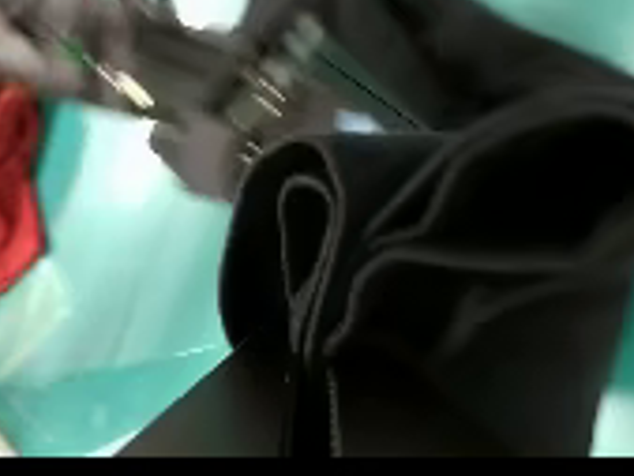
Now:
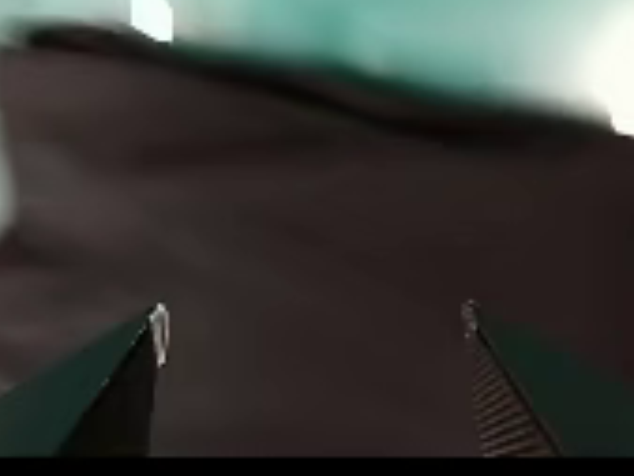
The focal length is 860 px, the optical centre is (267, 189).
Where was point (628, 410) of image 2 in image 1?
on the gripper
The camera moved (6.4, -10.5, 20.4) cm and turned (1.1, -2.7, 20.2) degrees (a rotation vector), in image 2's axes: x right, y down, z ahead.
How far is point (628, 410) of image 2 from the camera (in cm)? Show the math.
Same point in image 1: it moves with the camera, so can't triangulate
Depth ≈ 11.4 cm
